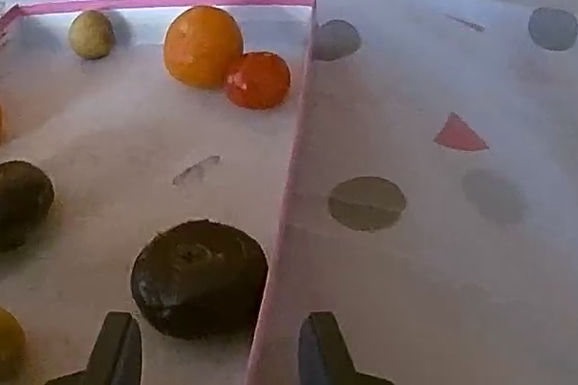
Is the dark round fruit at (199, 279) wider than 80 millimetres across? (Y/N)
N

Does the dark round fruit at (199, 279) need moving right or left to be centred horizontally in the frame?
Right

